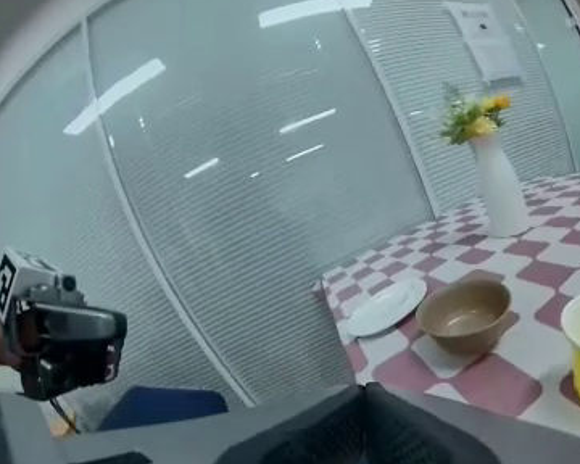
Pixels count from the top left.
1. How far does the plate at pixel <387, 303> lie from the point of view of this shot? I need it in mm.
430 mm
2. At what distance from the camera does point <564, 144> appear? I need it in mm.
858 mm
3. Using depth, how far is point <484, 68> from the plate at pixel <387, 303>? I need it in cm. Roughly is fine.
132 cm
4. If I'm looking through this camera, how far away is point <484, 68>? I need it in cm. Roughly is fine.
88 cm
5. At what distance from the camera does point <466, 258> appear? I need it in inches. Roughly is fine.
17 in
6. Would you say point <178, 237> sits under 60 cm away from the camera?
No
